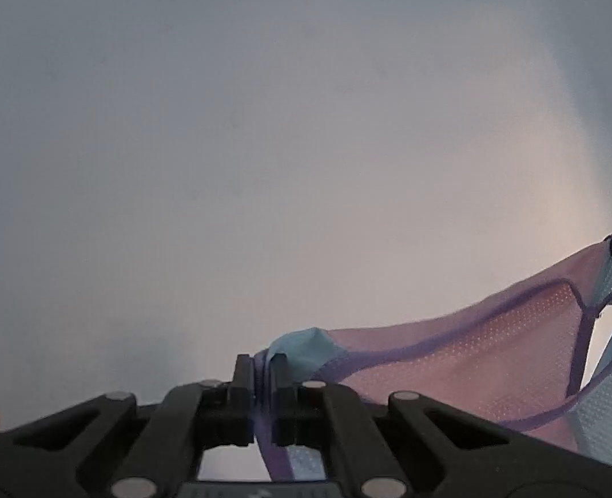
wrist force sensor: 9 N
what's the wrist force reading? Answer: 9 N
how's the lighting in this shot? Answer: It's fairly dim and soft, with a warmer glow toward the right side.
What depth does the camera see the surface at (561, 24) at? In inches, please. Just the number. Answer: 32.2
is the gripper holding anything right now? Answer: Yes, some fabric.
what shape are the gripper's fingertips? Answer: They're narrow, straight-sided and blocky, standing upright side by side.
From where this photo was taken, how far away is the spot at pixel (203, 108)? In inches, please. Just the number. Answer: 31.6
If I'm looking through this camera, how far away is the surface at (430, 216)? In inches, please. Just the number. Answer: 31.7
